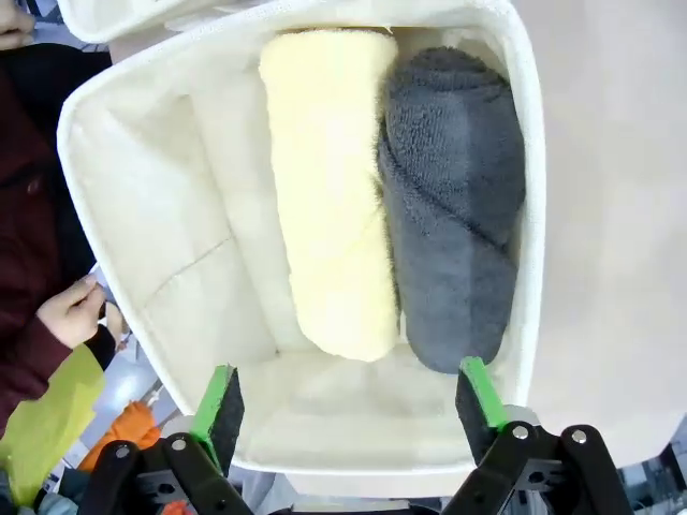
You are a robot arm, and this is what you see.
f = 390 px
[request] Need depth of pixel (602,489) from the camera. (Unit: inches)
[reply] Around 2.6 in.
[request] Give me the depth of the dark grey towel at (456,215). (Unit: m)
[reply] The depth is 0.191 m.
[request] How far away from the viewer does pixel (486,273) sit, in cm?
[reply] Pixel (486,273) sits about 20.2 cm away.
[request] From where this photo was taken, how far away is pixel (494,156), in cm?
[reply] That's 16.9 cm.
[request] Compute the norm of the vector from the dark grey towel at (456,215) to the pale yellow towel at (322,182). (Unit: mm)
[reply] Roughly 75 mm in a straight line.
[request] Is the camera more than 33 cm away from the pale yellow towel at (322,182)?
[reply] nope
